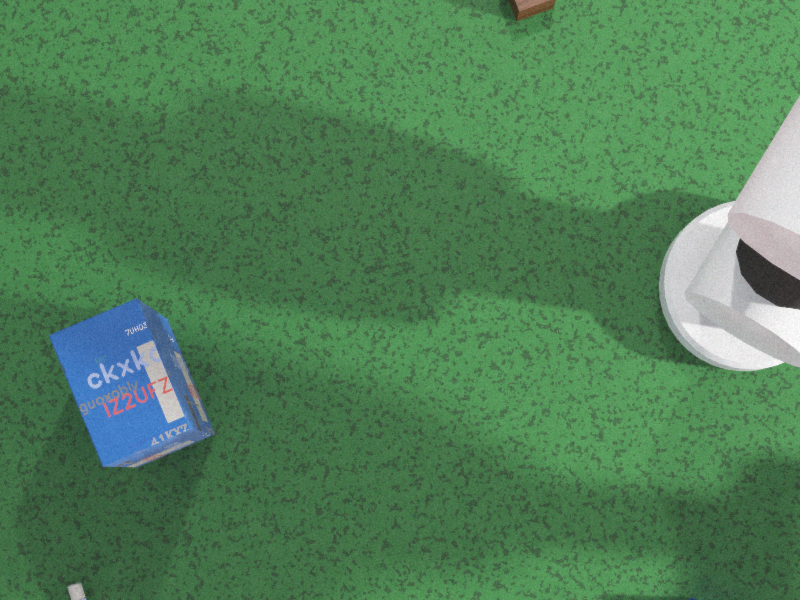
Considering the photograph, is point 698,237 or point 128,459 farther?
point 698,237

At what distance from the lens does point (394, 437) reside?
1384 millimetres

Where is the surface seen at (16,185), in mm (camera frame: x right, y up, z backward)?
(-300, 89, -1401)

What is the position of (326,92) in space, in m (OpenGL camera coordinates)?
(-0.058, 0.163, -1.410)

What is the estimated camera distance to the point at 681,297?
1360mm

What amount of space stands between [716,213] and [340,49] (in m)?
0.320

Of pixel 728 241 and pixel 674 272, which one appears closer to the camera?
pixel 728 241

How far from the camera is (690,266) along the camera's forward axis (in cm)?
136.3

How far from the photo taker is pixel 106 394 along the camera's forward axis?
1.216 m

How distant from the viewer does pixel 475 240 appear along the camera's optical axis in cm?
139.9

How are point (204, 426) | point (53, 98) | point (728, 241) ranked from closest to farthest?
point (728, 241) → point (204, 426) → point (53, 98)

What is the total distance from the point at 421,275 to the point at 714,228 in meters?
0.228

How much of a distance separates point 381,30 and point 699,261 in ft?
1.011

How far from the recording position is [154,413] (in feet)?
3.986

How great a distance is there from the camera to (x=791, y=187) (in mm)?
923

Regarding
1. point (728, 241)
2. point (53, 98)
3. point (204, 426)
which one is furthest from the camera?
point (53, 98)

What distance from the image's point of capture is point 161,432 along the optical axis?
1.214 meters

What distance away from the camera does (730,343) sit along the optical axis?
53.43 inches

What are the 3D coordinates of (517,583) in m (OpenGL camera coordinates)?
(0.090, -0.217, -1.374)

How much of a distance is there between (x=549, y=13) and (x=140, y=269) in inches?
14.93

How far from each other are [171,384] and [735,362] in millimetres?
432

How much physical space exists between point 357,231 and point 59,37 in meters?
0.281
